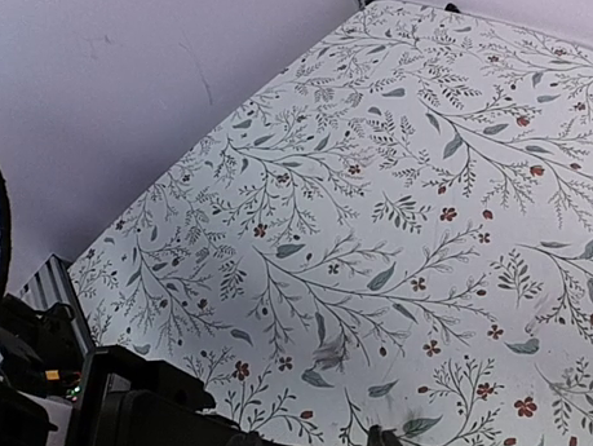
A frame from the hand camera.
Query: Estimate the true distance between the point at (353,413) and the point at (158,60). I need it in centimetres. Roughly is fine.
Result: I'd say 56 centimetres.
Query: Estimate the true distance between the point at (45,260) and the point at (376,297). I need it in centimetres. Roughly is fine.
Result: I'd say 56 centimetres.
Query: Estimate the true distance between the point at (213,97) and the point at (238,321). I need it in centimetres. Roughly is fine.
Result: I'd say 42 centimetres.
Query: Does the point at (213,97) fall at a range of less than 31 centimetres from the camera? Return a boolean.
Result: false
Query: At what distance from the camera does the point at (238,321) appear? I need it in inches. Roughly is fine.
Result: Maybe 17 inches.
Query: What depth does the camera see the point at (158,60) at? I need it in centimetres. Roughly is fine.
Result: 62 centimetres.
